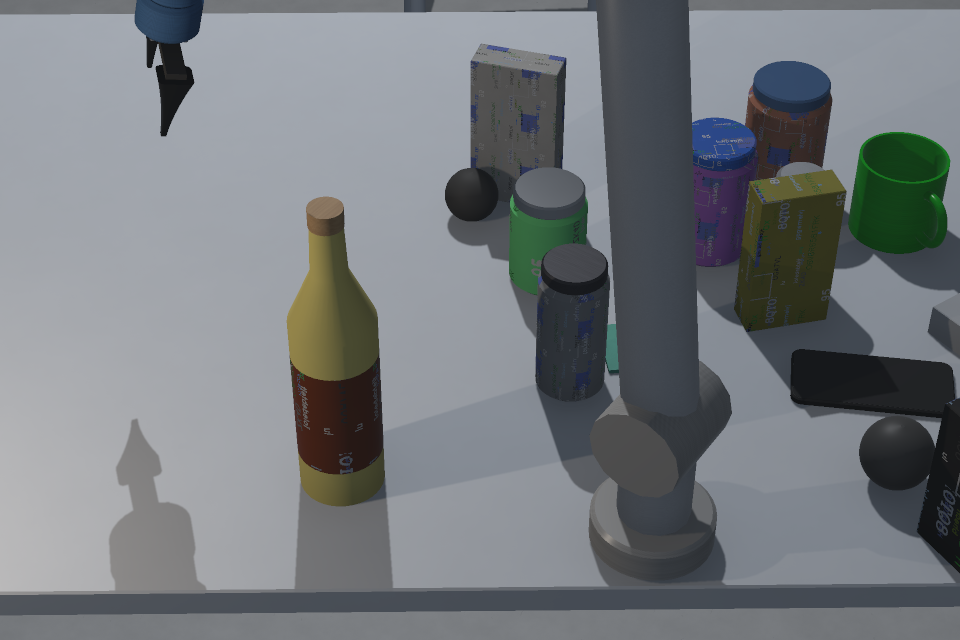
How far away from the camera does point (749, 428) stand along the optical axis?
1.699 meters

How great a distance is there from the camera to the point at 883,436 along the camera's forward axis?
5.261 feet

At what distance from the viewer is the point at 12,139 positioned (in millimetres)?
2055

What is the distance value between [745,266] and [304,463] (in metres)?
0.478

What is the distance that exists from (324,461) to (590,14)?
0.882 m

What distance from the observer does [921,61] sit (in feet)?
7.156

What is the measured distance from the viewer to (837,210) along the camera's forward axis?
172.8 cm

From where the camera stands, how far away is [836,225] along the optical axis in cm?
174.0

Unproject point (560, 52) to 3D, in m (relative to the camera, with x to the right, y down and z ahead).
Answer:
(0.096, -0.320, 2.195)

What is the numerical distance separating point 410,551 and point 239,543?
0.149m

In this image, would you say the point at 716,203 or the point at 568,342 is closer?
the point at 568,342

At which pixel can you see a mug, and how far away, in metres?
[896,203], 1.859 metres

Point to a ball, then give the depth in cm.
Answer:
(471, 194), 190.0 cm

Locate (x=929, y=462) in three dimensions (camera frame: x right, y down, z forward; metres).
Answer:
(0.393, 0.125, 1.604)

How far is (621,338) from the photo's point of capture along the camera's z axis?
1.438 metres

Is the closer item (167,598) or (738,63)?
(167,598)

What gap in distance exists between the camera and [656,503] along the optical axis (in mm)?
1523

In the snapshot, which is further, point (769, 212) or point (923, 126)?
point (923, 126)

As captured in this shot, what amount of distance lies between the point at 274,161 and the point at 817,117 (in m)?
0.592
